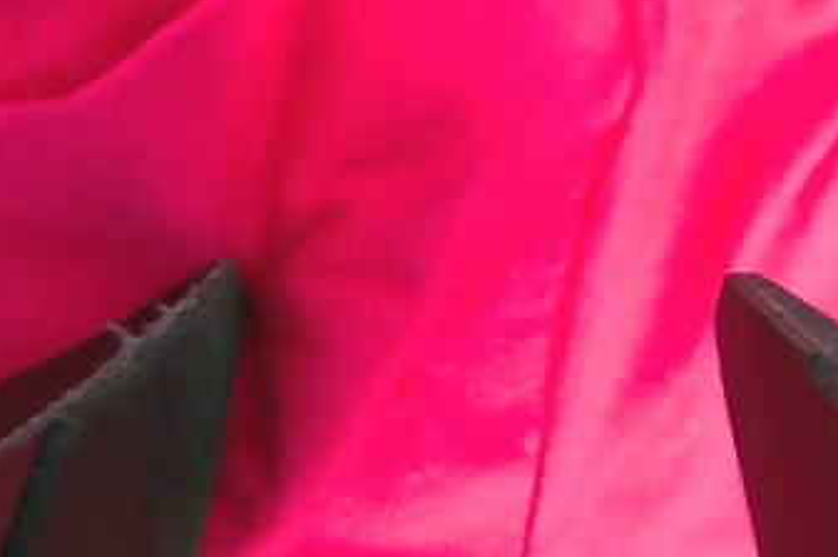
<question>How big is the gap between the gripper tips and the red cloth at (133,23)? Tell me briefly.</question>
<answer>The Euclidean distance from the gripper fingertips to the red cloth at (133,23) is 6.3 cm.</answer>
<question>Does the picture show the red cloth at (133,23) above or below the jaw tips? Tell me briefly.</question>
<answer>The red cloth at (133,23) appears above the jaw tips in the picture.</answer>
